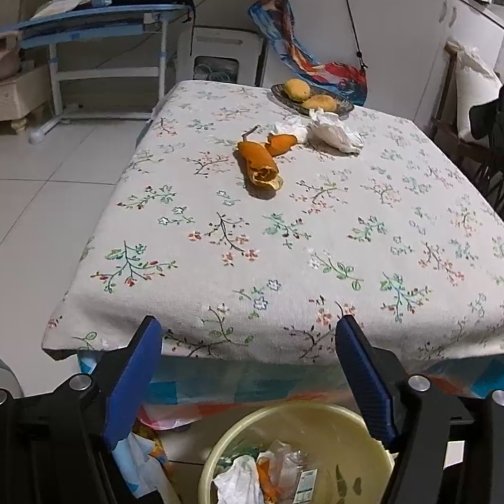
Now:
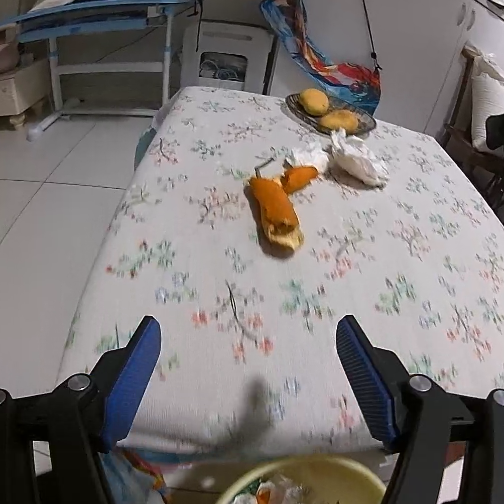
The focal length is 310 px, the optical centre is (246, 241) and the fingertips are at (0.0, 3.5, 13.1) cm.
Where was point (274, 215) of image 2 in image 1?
[257, 165]
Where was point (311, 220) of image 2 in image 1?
[291, 175]
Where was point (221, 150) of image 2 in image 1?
[213, 126]
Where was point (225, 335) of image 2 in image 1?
[216, 247]
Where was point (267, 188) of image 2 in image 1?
[252, 147]
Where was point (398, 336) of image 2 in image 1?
[370, 258]
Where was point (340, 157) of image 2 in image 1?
[317, 128]
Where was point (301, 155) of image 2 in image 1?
[283, 127]
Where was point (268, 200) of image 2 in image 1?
[252, 154]
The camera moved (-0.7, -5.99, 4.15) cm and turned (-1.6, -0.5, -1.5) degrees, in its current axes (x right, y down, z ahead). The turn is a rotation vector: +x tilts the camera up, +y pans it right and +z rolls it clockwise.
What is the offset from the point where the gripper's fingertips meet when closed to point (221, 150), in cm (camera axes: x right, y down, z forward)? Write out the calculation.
Same point in image 1: (213, 126)
Lens distortion: too large to triangulate
Depth ≈ 34.1 cm
Right of the camera ≈ -2.9 cm
Down from the camera ≈ -10.3 cm
Offset = (right, down, depth) - fingertips = (-2.9, -10.3, 34.1) - (0.0, 3.5, 13.1) = (-2.9, -13.8, 21.0) cm
Between the fingers? no
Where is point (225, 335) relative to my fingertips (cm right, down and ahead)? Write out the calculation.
Same point in image 1: (216, 247)
Lens distortion: small
Corrected for the turn = (216, 247) rotated by (1.6, 0.5, 1.5) degrees = (219, 238)
Shift in y = 238 - 335 = -97 px
Pixels from centre = 238 - 241 = -3 px
Depth = (focal length × move down - pixels from centre × move ahead) / shift = (310 × (-5.99) - (-3) × 4.15) / (-97) = (-1856.9 - (-12.45)) / (-97) = -1844.45 / (-97) = 19.0 cm
Right of the camera ≈ -1.4 cm
Down from the camera ≈ 6.0 cm
Offset = (right, down, depth) - fingertips = (-1.4, 6.0, 19.0) - (0.0, 3.5, 13.1) = (-1.4, 2.5, 5.9) cm
Between the fingers? no
